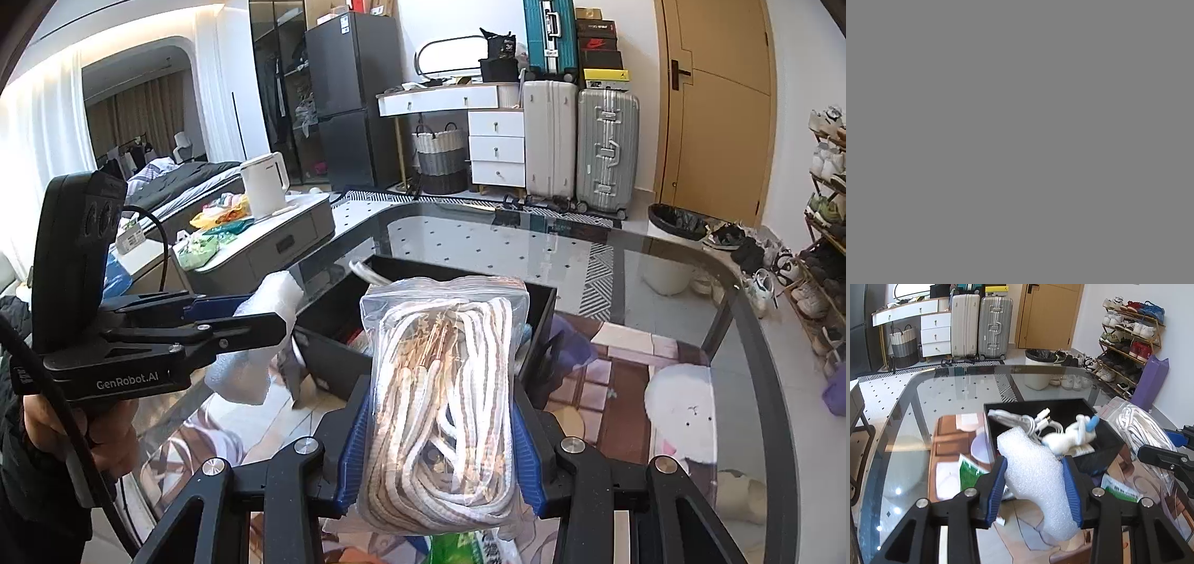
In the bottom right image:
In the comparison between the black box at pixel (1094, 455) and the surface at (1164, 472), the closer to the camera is the surface at (1164, 472).
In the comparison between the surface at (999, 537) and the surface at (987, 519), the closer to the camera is the surface at (987, 519).
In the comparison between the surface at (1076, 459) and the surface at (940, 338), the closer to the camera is the surface at (1076, 459).
